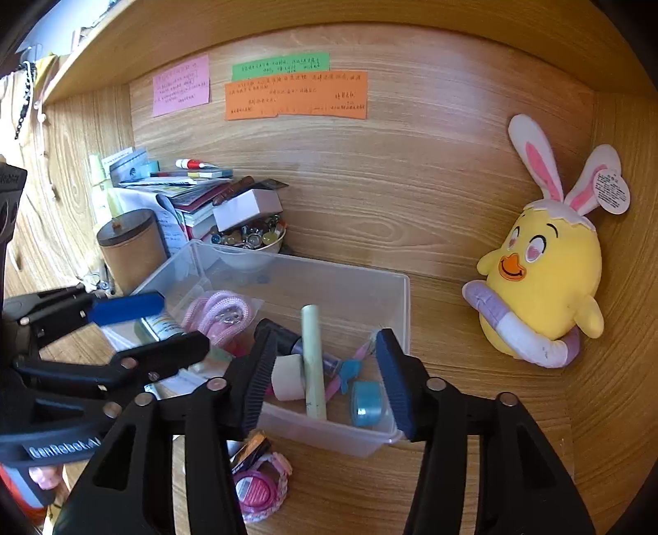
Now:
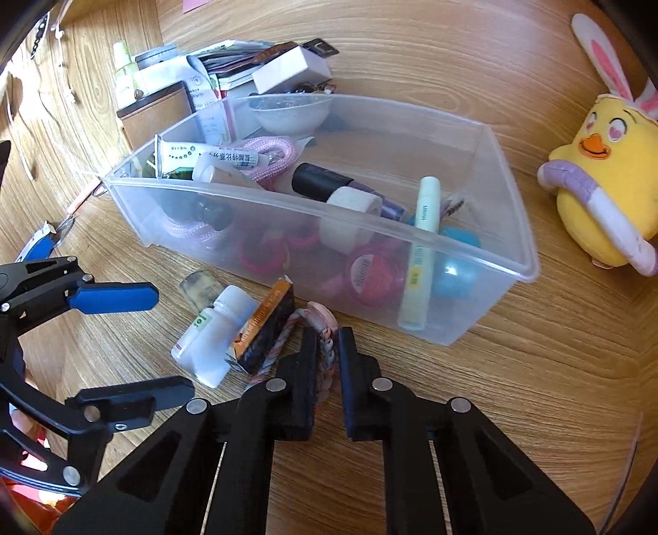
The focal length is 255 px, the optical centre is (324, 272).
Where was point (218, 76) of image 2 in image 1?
[184, 213]
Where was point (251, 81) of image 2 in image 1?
[212, 215]
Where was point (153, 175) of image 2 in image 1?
[145, 337]
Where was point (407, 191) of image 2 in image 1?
[340, 333]
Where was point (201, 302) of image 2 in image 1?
hidden
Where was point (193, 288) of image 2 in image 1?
hidden
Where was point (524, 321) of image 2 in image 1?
hidden
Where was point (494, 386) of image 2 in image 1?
[402, 478]
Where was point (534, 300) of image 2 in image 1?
hidden
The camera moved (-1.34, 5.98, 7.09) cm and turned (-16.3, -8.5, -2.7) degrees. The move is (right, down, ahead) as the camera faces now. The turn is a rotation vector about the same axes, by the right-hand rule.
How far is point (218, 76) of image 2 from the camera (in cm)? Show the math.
Same point in image 1: (184, 213)
Lens distortion: too large to triangulate
Estimated depth ≈ 21.2 cm
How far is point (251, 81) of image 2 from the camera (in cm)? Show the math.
Same point in image 1: (212, 215)
Lens distortion: too large to triangulate
Estimated depth ≈ 24.3 cm
